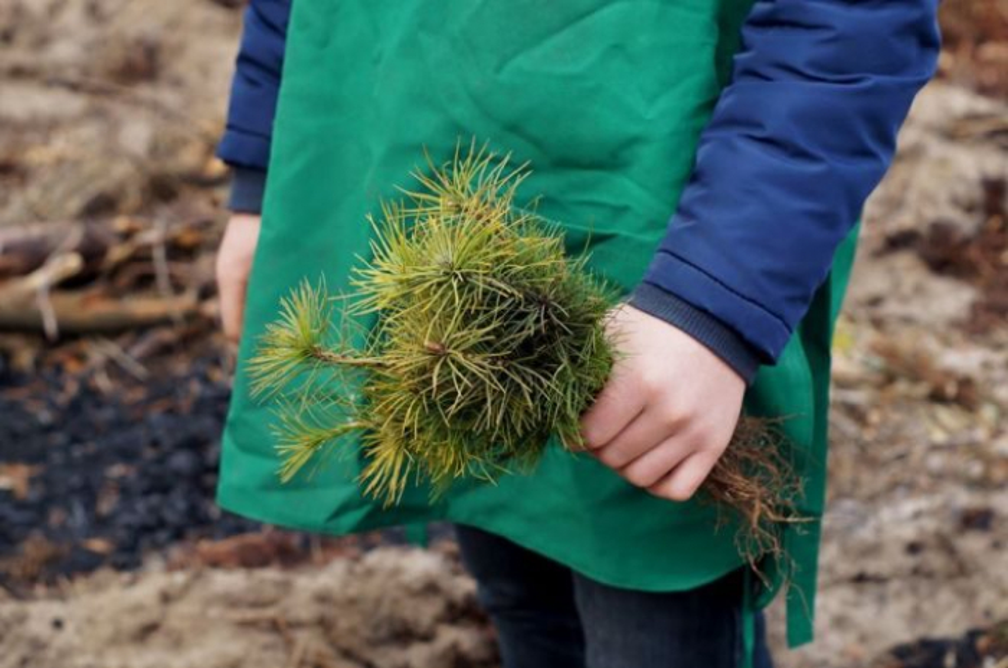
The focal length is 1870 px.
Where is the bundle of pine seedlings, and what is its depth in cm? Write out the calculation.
Location: (470, 353)
Endpoints: (288, 297), (785, 461)
Size in the image = √((785 - 288)² + (461 - 297)²) = 523 px
Actual size ≈ 26.3 cm
Distance from the camera = focal length × actual size / size in the image = 1870 × 26.3 / 523 = 94.0 cm
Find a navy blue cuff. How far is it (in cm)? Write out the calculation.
Location: (699, 327)
Endpoints: (637, 287), (758, 367)
Size in the image = √((758 - 637)² + (367 - 287)²) = 145 px
Actual size ≈ 7.6 cm
Distance from the camera = focal length × actual size / size in the image = 1870 × 7.6 / 145 = 98.0 cm
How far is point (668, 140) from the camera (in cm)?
103.8
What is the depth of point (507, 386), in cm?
92.1
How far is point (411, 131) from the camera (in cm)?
107.4
